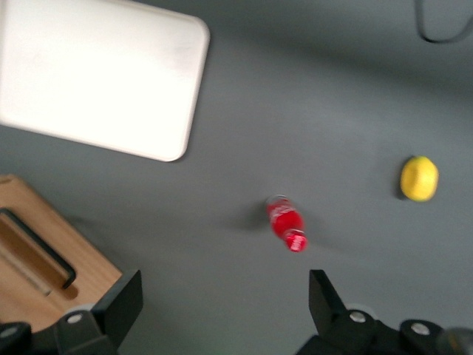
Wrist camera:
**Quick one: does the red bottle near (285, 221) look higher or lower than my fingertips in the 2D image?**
Higher

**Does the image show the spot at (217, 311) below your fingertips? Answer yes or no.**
Yes

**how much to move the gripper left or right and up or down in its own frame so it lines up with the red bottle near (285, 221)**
Right 8.0 centimetres and down 5.3 centimetres

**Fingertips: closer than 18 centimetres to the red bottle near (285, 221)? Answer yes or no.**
No

